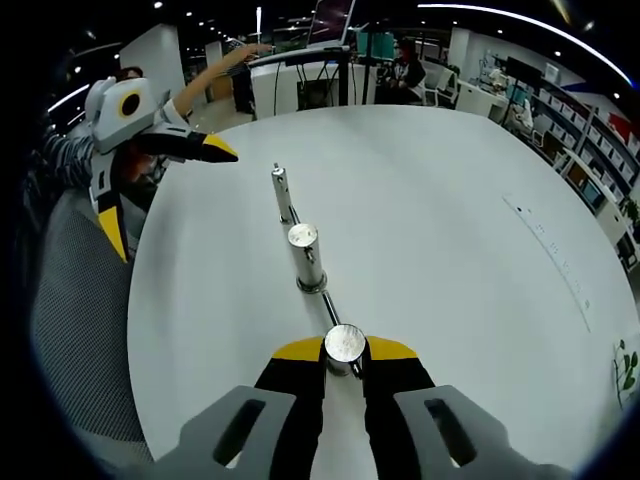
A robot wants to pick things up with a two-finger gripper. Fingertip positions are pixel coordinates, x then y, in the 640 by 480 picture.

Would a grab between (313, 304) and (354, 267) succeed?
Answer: No

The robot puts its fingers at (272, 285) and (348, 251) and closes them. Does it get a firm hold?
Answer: Yes

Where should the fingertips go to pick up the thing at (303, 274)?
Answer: [[288, 273], [323, 248]]

